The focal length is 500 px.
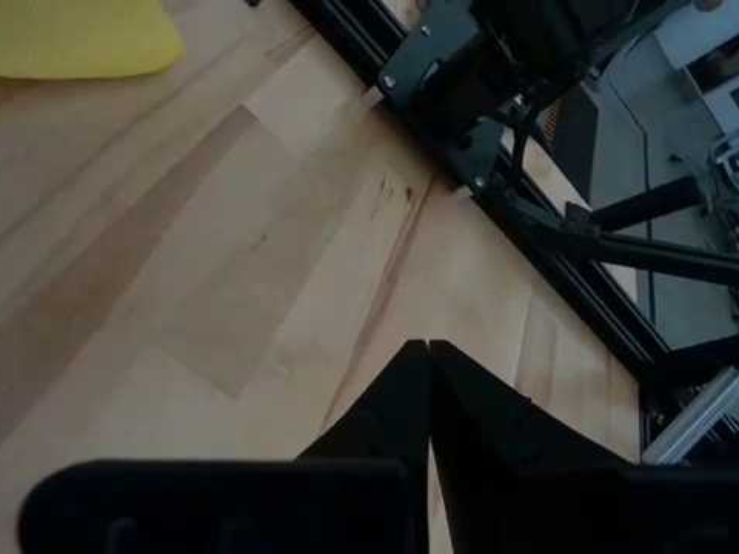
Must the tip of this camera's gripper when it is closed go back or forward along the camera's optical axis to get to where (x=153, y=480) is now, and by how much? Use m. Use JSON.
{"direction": "back", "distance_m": 0.074}

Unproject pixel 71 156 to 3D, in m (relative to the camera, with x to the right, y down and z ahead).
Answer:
(-0.133, -0.054, 0.227)

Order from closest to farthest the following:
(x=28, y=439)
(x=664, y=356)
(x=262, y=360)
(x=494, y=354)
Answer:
(x=28, y=439) < (x=262, y=360) < (x=494, y=354) < (x=664, y=356)

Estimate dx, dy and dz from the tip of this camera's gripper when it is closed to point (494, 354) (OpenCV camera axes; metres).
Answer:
(0.083, 0.040, 0.271)

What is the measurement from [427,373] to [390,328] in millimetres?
231

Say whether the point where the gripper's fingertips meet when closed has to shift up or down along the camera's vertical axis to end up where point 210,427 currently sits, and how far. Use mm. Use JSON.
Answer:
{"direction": "down", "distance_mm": 47}

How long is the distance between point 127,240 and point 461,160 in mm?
262

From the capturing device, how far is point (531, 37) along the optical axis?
315 millimetres

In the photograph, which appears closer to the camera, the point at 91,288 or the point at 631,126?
the point at 91,288

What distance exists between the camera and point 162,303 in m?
0.229

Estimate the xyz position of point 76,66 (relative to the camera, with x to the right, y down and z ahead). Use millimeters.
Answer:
(-131, -94, 226)

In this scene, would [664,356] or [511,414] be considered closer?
[511,414]

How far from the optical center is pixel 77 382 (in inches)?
7.74

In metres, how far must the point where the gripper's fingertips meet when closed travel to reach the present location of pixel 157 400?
0.151

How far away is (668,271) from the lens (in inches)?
16.51

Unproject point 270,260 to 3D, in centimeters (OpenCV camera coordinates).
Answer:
(-5.4, -0.9, 27.6)

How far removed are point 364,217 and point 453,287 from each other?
91mm

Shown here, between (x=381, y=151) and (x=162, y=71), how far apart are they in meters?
0.159

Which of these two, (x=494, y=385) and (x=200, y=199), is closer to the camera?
(x=494, y=385)

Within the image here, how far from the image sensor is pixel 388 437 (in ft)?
0.207

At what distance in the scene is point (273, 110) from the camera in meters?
0.319

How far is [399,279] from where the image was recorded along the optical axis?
34.0cm

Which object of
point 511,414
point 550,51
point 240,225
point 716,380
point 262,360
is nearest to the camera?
point 511,414

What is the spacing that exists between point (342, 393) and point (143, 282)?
0.385 feet

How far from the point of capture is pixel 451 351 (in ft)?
0.317

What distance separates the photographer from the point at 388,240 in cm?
34.7

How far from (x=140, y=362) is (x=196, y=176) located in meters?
0.103
